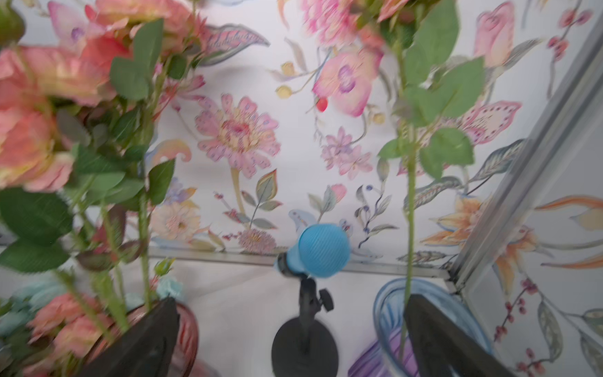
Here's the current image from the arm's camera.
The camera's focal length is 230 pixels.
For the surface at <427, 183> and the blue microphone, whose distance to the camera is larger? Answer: The surface at <427, 183>
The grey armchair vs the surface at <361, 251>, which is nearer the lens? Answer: I don't see the grey armchair anywhere in the frame.
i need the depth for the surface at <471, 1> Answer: Approximately 29.1cm
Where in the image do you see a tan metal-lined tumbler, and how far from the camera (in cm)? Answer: I can't see the tan metal-lined tumbler here.
